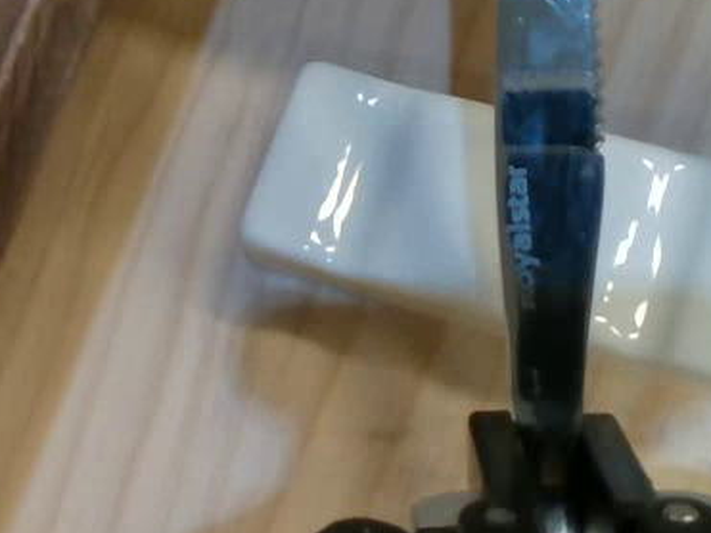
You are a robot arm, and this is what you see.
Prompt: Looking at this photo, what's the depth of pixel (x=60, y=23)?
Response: From the viewpoint of this photo, pixel (x=60, y=23) is 15.4cm away.

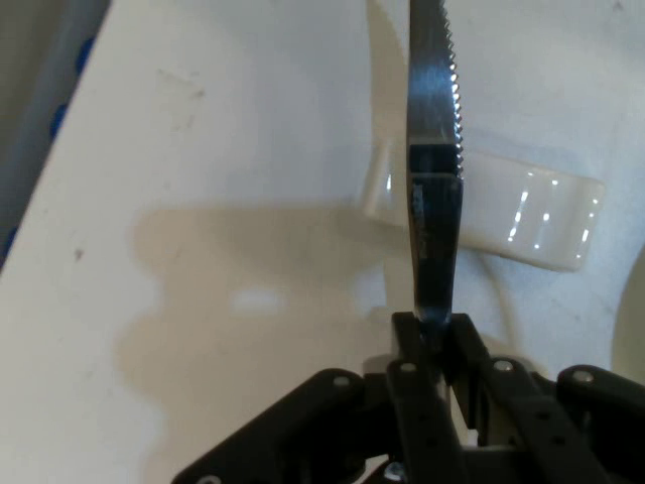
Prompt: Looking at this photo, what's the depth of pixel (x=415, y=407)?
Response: From the viewpoint of this photo, pixel (x=415, y=407) is 11.4cm away.

